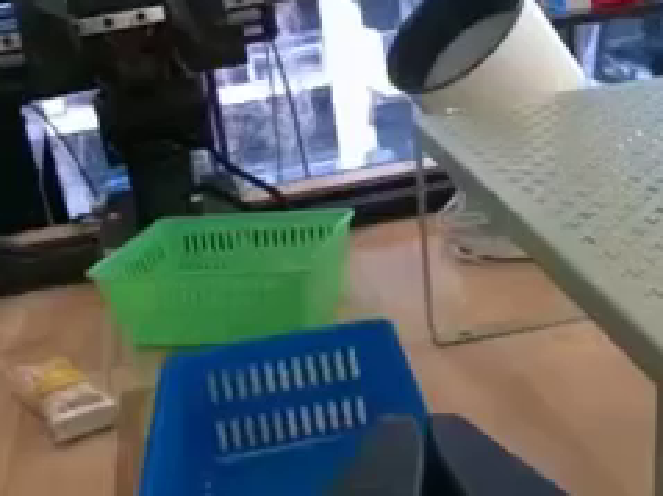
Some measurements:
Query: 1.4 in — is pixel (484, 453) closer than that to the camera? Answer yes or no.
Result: no
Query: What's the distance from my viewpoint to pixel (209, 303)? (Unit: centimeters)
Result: 57.7 cm
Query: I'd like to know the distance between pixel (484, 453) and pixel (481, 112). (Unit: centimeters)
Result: 40.2 cm
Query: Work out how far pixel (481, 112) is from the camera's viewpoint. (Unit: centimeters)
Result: 47.6 cm
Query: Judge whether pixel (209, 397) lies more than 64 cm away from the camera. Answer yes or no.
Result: no
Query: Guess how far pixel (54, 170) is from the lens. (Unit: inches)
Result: 47.1 in
